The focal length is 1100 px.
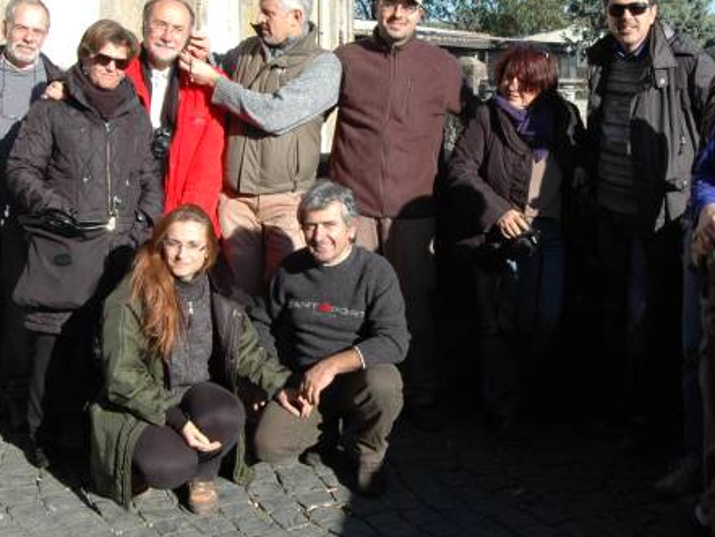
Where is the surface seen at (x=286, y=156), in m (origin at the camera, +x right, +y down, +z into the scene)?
(-0.31, -0.49, 4.84)

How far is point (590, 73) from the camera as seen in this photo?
4617 millimetres

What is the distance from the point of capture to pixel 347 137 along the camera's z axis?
4.96 m

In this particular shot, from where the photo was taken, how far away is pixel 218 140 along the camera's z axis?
4.82m

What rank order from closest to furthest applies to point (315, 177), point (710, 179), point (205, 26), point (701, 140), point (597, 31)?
point (710, 179) → point (701, 140) → point (315, 177) → point (205, 26) → point (597, 31)

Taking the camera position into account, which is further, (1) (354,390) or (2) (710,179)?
(1) (354,390)

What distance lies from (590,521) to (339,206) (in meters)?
1.52

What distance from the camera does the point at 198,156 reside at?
189 inches

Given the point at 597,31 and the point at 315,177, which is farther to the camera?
the point at 597,31

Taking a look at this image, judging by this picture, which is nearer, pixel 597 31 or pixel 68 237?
pixel 68 237

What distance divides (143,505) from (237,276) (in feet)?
3.76

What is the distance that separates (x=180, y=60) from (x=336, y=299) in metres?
1.27

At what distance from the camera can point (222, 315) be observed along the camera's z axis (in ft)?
14.3

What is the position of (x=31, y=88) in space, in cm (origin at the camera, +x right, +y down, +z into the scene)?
(-141, -78, 481)

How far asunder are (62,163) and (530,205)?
1980 mm

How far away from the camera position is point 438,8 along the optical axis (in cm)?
4529

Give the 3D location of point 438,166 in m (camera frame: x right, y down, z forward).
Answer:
(0.39, -0.49, 5.23)

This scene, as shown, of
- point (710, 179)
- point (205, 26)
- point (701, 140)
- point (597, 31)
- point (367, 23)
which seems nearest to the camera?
point (710, 179)

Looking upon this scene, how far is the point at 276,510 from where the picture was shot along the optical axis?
4.15m

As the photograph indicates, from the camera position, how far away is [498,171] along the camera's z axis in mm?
4820

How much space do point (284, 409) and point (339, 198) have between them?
2.89ft

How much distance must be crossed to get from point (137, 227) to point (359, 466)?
1364 millimetres

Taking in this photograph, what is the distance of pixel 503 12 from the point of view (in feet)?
143
